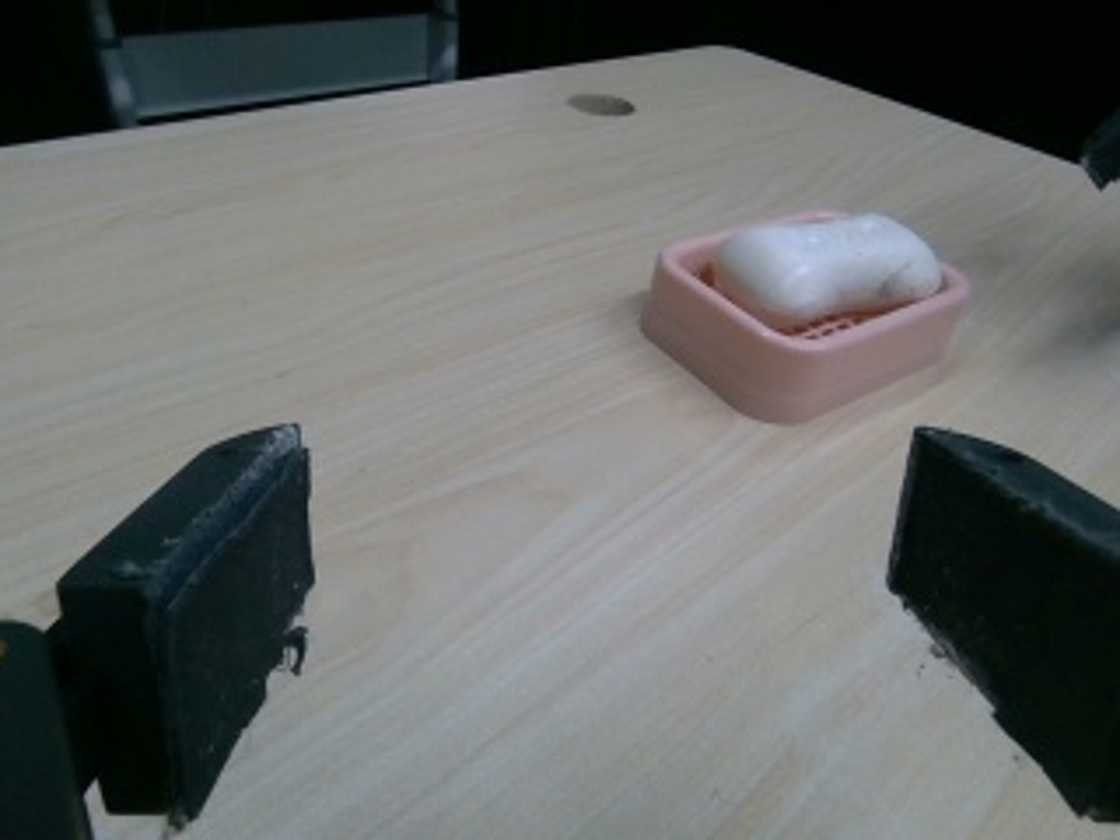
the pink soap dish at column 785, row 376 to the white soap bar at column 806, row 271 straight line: 4.2 centimetres.
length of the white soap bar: 9.1 centimetres.
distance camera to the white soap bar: 28.4 centimetres.
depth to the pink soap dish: 27.5 centimetres.
